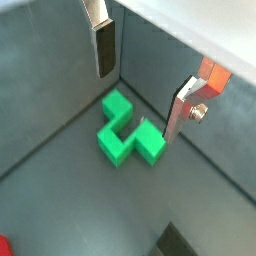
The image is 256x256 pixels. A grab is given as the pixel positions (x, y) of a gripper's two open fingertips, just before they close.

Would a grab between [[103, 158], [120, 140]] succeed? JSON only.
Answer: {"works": true}

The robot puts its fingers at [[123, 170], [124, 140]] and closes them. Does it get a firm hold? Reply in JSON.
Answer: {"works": true}

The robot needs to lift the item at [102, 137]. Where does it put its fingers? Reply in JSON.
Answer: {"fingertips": [[91, 137], [125, 134]]}

